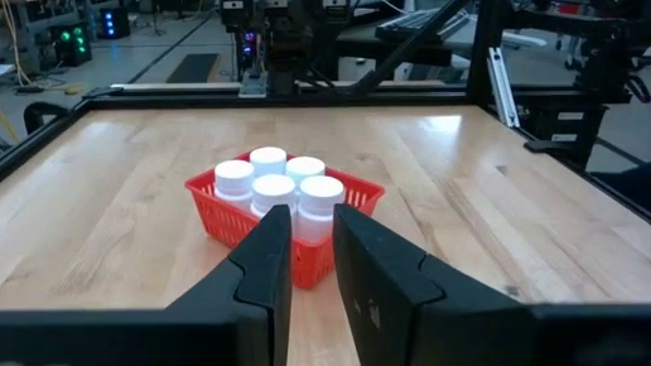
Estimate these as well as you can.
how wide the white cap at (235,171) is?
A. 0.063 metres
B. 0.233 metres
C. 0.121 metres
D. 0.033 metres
D. 0.033 metres
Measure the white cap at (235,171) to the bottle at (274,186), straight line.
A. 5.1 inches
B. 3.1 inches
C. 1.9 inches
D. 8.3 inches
C. 1.9 inches
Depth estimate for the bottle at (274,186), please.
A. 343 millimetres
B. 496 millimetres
A. 343 millimetres
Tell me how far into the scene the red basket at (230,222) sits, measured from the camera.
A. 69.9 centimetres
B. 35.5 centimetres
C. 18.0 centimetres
B. 35.5 centimetres
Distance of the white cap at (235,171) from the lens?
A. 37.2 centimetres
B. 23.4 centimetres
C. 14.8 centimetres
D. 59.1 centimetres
A. 37.2 centimetres
